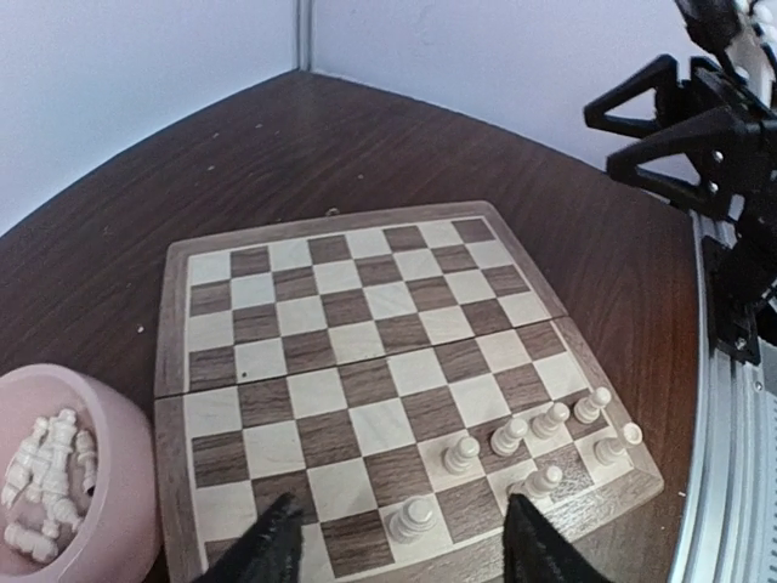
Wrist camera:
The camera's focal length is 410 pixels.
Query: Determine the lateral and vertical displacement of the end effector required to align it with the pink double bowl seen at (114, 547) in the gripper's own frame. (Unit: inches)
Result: left by 5.7, down by 3.4
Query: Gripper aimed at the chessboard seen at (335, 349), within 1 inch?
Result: Nope
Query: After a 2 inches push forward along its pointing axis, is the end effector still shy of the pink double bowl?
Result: Nope
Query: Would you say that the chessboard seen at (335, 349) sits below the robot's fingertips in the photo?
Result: Nope
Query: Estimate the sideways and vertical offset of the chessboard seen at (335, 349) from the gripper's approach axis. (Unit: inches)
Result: left by 1.7, down by 1.7
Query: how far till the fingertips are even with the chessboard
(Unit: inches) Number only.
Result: 6.0
